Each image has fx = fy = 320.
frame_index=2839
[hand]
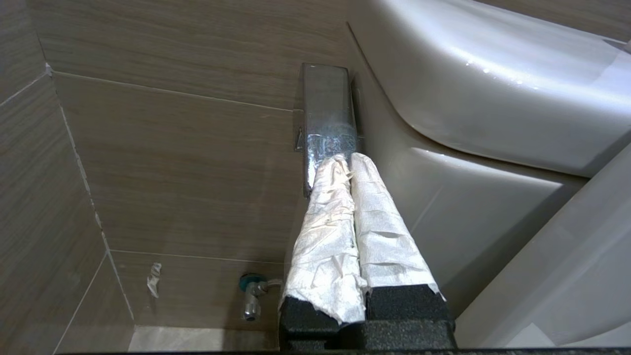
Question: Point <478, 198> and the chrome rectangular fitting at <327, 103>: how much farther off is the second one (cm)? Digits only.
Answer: 4.0

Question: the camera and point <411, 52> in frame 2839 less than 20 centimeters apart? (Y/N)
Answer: Y

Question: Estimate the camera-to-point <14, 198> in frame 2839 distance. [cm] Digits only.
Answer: 33.9

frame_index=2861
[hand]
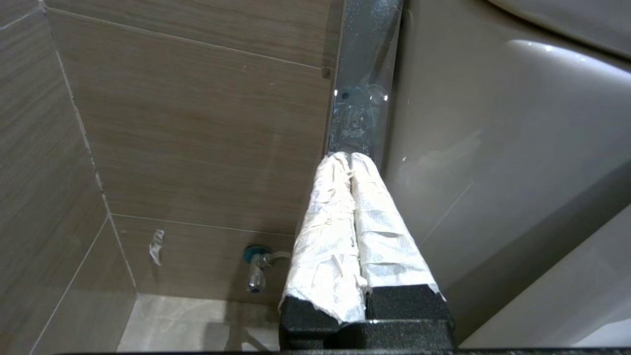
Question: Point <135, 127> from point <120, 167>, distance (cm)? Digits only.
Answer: 8.6

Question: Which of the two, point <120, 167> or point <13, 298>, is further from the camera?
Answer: point <120, 167>

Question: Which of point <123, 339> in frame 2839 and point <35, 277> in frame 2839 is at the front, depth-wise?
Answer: point <35, 277> in frame 2839

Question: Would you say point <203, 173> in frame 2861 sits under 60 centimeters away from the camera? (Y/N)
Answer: Y

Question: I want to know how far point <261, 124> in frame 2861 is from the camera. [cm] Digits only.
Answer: 41.0

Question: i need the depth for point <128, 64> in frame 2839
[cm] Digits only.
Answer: 36.0

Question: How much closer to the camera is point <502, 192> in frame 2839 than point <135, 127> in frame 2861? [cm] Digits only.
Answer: 29.6

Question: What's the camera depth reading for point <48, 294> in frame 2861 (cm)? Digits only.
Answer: 40.9

